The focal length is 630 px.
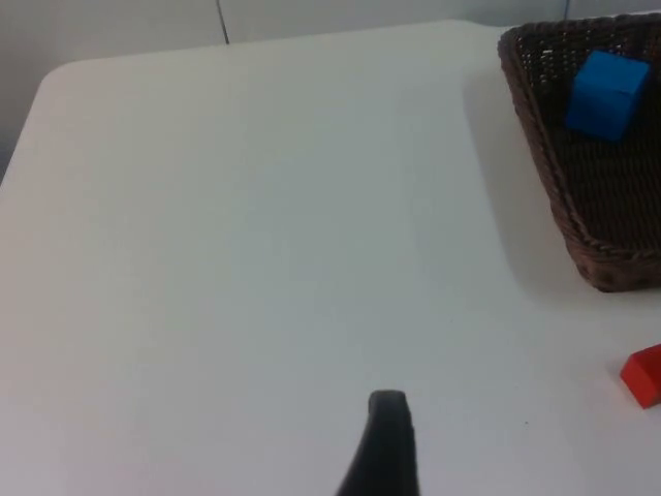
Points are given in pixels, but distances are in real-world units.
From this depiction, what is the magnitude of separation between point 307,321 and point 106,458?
0.17 metres

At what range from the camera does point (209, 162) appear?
2.005 feet

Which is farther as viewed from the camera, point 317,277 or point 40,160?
point 40,160

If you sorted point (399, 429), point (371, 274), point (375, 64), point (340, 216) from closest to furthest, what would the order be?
1. point (399, 429)
2. point (371, 274)
3. point (340, 216)
4. point (375, 64)

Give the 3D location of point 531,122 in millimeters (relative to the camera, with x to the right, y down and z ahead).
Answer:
(155, -108, 502)

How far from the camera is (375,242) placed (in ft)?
1.74

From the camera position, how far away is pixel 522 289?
48.7 cm

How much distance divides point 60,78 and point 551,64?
53.1 centimetres

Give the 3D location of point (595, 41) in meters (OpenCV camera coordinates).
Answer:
(0.243, -0.203, 0.595)

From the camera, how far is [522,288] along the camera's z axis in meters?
0.49

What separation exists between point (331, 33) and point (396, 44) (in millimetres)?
80

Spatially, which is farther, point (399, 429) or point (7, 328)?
point (7, 328)

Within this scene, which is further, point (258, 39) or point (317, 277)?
point (258, 39)

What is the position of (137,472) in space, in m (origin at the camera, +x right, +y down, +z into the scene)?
(-0.128, 0.139, 0.416)

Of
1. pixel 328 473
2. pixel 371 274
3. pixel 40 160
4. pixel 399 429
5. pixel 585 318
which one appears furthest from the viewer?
pixel 40 160

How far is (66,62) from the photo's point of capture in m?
0.74

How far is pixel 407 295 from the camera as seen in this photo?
0.49m

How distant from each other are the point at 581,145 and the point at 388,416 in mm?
498

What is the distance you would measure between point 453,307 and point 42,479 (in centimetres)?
30.8

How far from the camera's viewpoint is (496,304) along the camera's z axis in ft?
1.57

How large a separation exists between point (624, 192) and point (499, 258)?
12.2 centimetres

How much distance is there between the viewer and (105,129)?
0.66 meters

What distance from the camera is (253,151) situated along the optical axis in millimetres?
618
